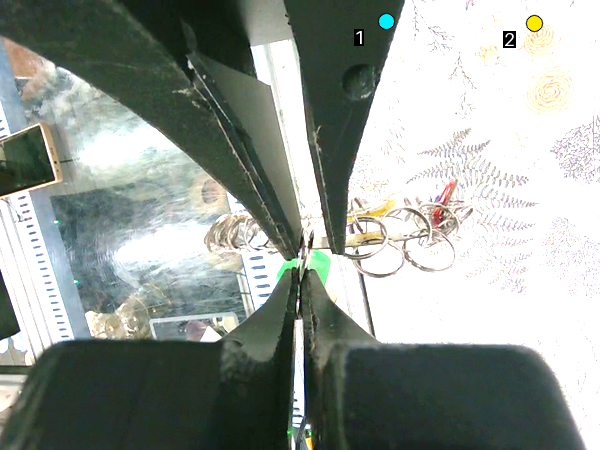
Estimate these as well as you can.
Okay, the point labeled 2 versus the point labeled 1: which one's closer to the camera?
The point labeled 1.
